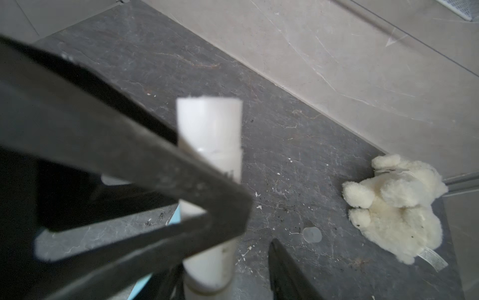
> Compared with the white plastic glue stick located at [208, 117], which side is the white plush toy located at [393, 217] on in the image, left or right?
right
> Should the gripper go down or up in the frame to narrow its gap to the white plastic glue stick located at [208, 117]?
up
> Which vertical direction in the frame gets the white plush toy located at [393, 217] over to the white plastic glue stick located at [208, 117]?
up
> Would the gripper's fingertips stop short of the white plush toy located at [393, 217] on a forward move of 90 mm? Write 1 for yes and 0 for no.
1
> depth relative to the camera, the white plastic glue stick located at [208, 117] vs the white plush toy located at [393, 217]: farther or closer?
closer
